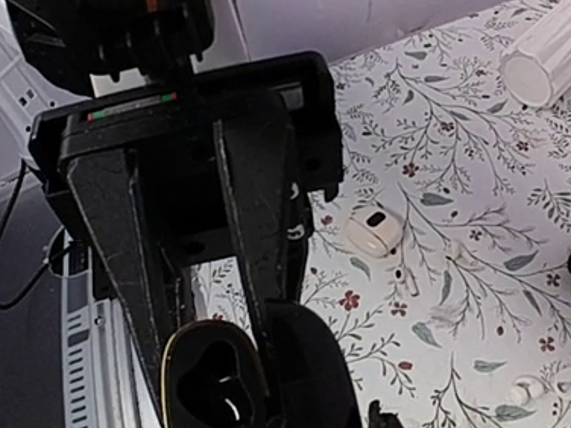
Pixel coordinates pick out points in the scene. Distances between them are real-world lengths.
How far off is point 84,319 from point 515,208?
0.463m

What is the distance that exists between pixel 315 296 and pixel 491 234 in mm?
175

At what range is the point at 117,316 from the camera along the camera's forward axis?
52.4 cm

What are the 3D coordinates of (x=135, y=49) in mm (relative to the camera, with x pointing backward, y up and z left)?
(-118, 39, 37)

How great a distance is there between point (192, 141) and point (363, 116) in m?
0.488

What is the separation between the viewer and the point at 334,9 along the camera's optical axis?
0.710 metres

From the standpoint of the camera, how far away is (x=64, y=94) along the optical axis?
457 mm

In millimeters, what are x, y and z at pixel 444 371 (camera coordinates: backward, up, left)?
(-397, -130, -127)

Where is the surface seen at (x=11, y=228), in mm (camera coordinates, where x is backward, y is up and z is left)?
(-672, -27, 391)

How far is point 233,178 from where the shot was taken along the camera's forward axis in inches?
5.45

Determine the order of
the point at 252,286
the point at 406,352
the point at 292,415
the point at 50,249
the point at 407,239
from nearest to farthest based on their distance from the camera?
the point at 292,415 → the point at 252,286 → the point at 406,352 → the point at 407,239 → the point at 50,249

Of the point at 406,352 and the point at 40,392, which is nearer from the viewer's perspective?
the point at 406,352

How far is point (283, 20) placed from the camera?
0.701m

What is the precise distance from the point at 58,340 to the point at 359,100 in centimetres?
45.6

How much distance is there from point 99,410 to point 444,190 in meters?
0.407

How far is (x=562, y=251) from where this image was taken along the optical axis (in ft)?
1.399

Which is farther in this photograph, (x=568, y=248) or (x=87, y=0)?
(x=568, y=248)

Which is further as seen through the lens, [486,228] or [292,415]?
[486,228]

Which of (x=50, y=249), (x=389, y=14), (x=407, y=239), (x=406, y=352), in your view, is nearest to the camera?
(x=406, y=352)

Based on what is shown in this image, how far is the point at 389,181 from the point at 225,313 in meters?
0.216

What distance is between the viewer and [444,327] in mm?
421

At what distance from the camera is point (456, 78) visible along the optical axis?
0.608m

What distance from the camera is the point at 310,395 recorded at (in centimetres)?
9.2
